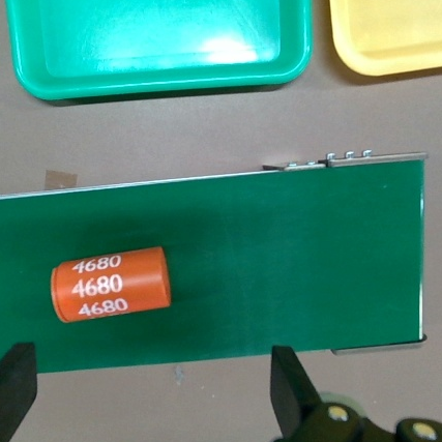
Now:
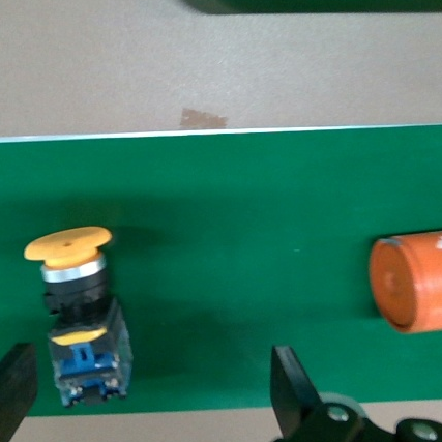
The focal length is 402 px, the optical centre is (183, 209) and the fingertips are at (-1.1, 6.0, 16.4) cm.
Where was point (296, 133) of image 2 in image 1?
[83, 192]
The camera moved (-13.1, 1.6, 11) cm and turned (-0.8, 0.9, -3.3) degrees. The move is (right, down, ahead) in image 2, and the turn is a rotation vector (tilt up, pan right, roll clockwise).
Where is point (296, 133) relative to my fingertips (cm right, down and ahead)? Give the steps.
Match in image 1: (83, 192)
Lens distortion: small
With the camera's turn undone = (83, 192) rotated by (0.8, -0.9, 3.3) degrees = (78, 180)
Shift in x = 78 - 296 = -218 px
Pixels from centre = 78 - 183 = -105 px
Depth = (focal length * move right - pixels from centre * move ahead) / shift = (402 * (-13.1) - (-105) * 11) / (-218) = (-5266.2 - (-1155)) / (-218) = -4111.2 / (-218) = 18.9 cm
Right of the camera = (x - centre x) * depth / focal length = (296 - 183) * 18.9 / 402 = 5.3 cm
Down from the camera = (y - centre y) * depth / focal length = (133 - 209) * 18.9 / 402 = -3.6 cm
Offset = (right, down, depth) - fingertips = (5.3, -3.6, 18.9) - (-1.1, 6.0, 16.4) = (6.4, -9.6, 2.5) cm
If I closed now, would that point be between the fingertips? no
